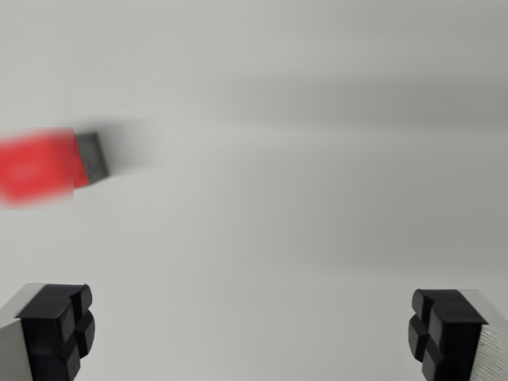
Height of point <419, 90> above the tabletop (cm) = 0.0
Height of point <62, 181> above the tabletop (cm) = 10.2
